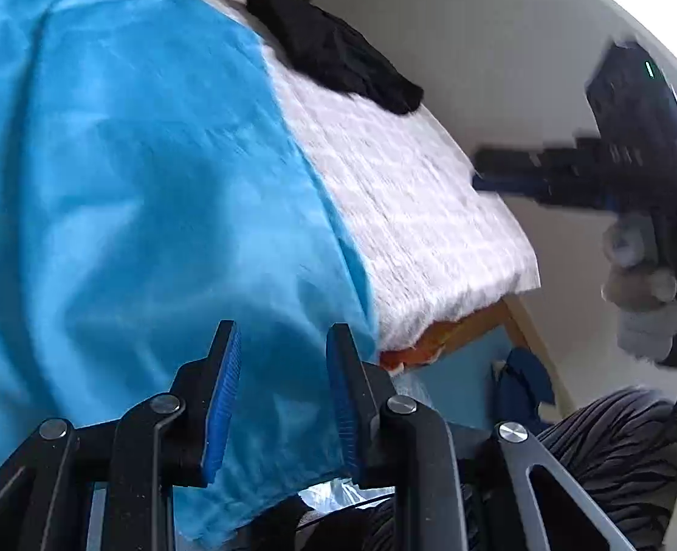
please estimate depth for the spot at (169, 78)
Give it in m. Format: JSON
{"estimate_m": 0.263}
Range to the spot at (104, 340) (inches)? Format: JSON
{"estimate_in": 5.2}
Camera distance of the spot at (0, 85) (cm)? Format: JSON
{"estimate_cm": 15.6}
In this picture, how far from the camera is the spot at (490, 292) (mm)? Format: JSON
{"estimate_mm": 398}
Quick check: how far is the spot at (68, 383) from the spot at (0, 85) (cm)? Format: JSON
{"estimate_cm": 22.4}
